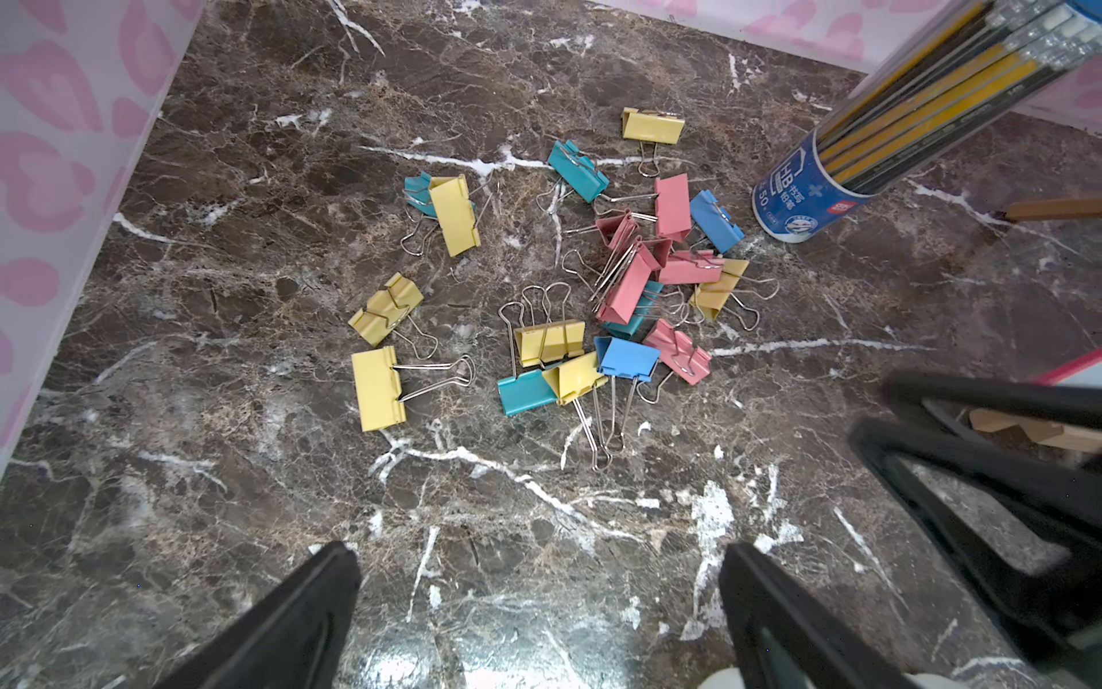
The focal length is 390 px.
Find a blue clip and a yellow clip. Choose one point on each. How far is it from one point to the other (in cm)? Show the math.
Blue clip: at (709, 216), depth ≈ 33.0 cm
Yellow clip: at (648, 125), depth ≈ 34.1 cm
Offset in the image plane ≈ 9.3 cm
Depth offset = 34.1 − 33.0 = 1.1 cm
Straight-line distance = √(offset in the image plane² + depth offset²) = √(9.3² + 1.1²) = 9.4 cm
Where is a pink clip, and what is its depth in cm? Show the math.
Position in the image: (671, 204)
Opposite edges: (672, 177), (674, 240)
Size in the image = √((674 − 672)² + (240 − 177)²) = 63 px
Physical size ≈ 5.4 cm
Distance from the camera = focal length × physical size ÷ size in the image = 390 × 5.4 ÷ 63 = 33.4 cm
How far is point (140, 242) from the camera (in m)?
0.282
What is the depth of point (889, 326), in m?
0.344
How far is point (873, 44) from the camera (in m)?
0.419
